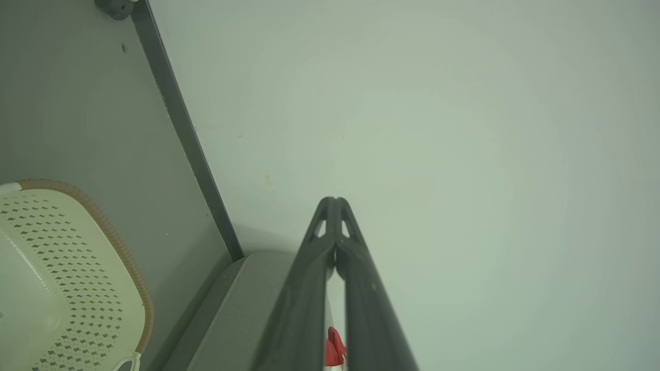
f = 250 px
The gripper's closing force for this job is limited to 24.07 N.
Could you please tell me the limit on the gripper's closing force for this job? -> The closing force is limited to 24.07 N.
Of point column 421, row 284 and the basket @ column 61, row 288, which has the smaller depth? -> the basket @ column 61, row 288
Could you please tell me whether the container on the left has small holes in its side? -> Yes, it does.
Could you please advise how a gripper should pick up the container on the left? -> Please grip it gently by its rim and keep it level while lifting.
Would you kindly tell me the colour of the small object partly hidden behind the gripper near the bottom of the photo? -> The part of it that stands out is red.
